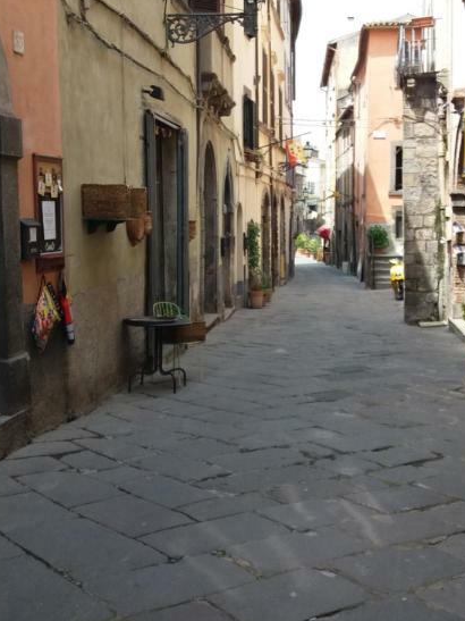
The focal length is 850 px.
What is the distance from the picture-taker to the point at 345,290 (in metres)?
23.0

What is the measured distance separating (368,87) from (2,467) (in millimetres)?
23327

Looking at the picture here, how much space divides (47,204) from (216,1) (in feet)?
18.8

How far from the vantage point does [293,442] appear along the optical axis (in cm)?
555

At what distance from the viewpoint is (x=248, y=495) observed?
441cm

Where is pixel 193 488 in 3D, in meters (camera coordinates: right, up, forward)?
(-0.20, -0.94, 4.54)

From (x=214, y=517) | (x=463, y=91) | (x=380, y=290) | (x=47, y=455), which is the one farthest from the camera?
(x=380, y=290)

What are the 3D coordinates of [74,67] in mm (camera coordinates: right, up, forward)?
(-1152, 1773, 6223)

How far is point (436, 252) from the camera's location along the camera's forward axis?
13.8 metres

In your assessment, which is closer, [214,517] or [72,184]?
[214,517]

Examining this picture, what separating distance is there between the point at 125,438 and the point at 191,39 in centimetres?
533

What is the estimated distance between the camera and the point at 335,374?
27.7ft

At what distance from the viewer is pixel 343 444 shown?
216 inches

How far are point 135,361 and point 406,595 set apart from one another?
5.01 m

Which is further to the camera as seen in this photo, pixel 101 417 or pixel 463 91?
pixel 463 91

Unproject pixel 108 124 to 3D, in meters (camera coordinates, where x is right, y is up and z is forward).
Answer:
(-1.03, 1.55, 7.08)

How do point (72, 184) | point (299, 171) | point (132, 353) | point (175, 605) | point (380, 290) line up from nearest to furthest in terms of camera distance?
point (175, 605) → point (72, 184) → point (132, 353) → point (380, 290) → point (299, 171)

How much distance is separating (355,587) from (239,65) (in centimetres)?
1449

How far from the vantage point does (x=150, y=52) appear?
8557mm

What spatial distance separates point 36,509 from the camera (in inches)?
167

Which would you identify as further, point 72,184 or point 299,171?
point 299,171

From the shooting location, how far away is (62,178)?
19.7 feet

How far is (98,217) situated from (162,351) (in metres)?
2.67
